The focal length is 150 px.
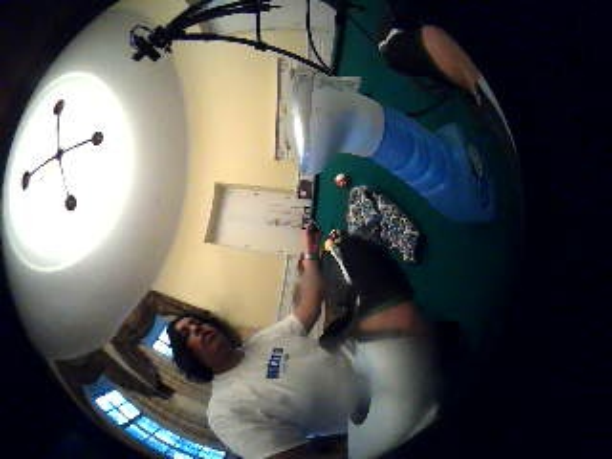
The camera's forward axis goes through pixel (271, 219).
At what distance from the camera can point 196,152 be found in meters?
3.193

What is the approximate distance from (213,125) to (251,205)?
208.3 cm

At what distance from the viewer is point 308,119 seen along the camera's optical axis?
60 mm

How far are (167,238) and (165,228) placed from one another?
0.252 m

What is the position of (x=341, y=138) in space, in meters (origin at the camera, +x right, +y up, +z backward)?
(0.036, 0.042, -0.066)

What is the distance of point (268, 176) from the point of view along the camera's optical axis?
3213mm

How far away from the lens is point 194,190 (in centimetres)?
359.3

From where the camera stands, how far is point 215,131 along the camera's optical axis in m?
2.895

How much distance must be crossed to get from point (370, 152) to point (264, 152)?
3.259 meters

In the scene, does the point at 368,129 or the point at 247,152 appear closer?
the point at 368,129

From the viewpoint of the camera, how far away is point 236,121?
2742 millimetres

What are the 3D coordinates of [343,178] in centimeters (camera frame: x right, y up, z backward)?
(28.1, 16.0, -53.3)

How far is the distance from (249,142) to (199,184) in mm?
1672

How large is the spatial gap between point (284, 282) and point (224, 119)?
11.878 ft

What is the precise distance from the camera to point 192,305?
233.6 centimetres

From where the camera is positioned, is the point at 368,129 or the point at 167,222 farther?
the point at 167,222

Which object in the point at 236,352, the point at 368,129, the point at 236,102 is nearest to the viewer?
the point at 368,129

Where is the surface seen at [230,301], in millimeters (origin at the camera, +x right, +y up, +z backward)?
(-778, -1566, -2543)

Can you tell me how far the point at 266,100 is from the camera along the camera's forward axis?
2.431 meters

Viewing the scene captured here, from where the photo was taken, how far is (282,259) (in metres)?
2.954

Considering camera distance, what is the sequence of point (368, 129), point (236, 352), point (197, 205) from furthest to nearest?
point (197, 205) > point (236, 352) > point (368, 129)

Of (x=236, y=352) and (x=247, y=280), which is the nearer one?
(x=236, y=352)

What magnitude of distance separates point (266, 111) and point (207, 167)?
1.883m
